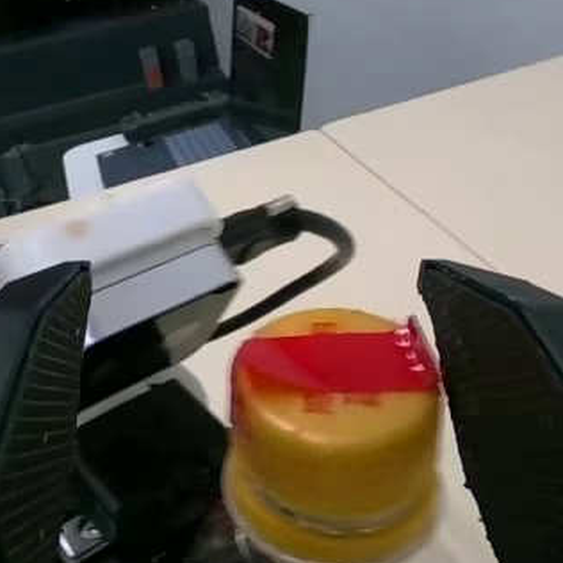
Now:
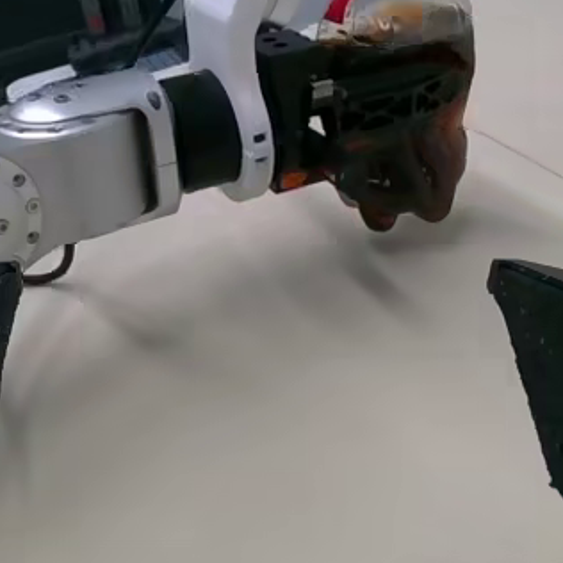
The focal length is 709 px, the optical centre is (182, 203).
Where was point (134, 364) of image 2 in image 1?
hidden
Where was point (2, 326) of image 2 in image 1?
on the gripper
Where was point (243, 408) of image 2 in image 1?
hidden
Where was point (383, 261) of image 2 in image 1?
hidden
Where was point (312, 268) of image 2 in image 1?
hidden
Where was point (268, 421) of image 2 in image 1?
hidden
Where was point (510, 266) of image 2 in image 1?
on the gripper
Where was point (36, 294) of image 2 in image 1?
hidden
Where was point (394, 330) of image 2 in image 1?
hidden
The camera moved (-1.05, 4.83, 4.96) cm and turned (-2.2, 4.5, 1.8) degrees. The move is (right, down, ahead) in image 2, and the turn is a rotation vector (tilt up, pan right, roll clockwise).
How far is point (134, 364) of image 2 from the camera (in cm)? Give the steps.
Same point in image 1: hidden, so can't triangulate
Depth by eye ~ 31.9 cm
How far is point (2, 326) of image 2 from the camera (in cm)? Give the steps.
Same point in image 1: it moves with the camera, so can't triangulate
Depth by eye ~ 9.7 cm
